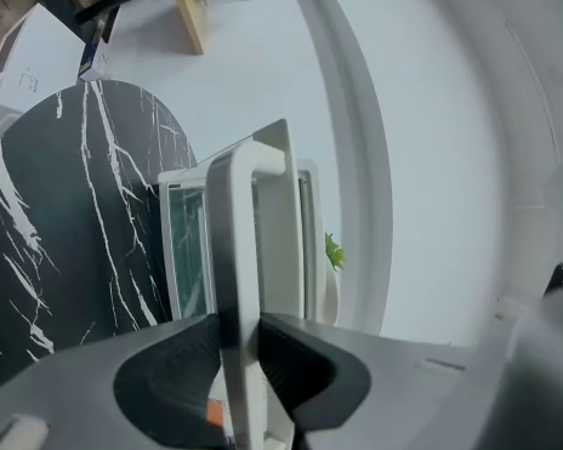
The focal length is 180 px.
> Range to the point at (152,308) (m)?
0.221 m.
> Work out how far the point at (152,308) is from the point at (187,313). Use m.
0.057 m.
> Find the depth of the point at (188,263). Use m.
0.259 m.
> The point at (147,149) or the point at (351,107), farther from camera?
The point at (351,107).
> Identify the one closer to the camera: the point at (187,313) or the point at (382,328).
The point at (187,313).
> camera to the point at (352,231) distance pls
Use m.
0.900 m.
> What is the distance between the point at (188,263) and the point at (351,107), measured point to point (m)?
1.044 m.
